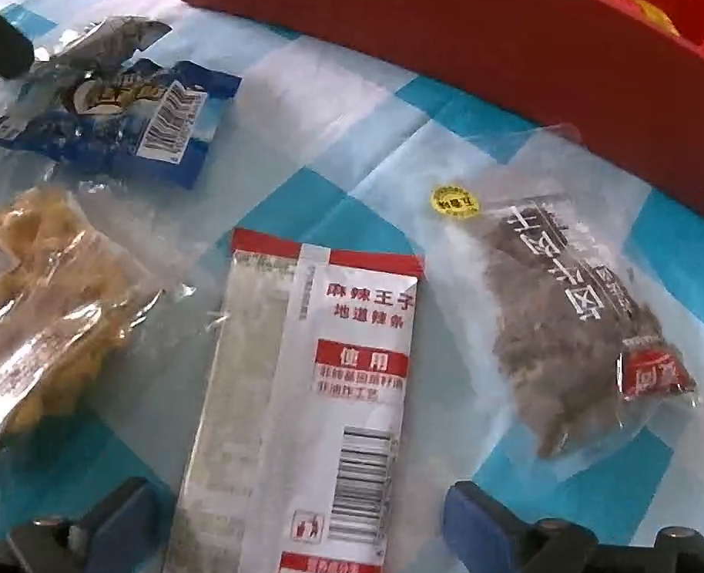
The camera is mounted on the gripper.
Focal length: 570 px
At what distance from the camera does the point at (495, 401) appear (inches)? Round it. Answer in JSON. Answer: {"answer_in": 7}
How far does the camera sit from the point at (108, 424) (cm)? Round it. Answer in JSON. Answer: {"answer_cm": 15}
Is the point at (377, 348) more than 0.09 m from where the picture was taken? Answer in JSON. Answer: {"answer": true}
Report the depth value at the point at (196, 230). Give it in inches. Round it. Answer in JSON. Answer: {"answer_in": 7}
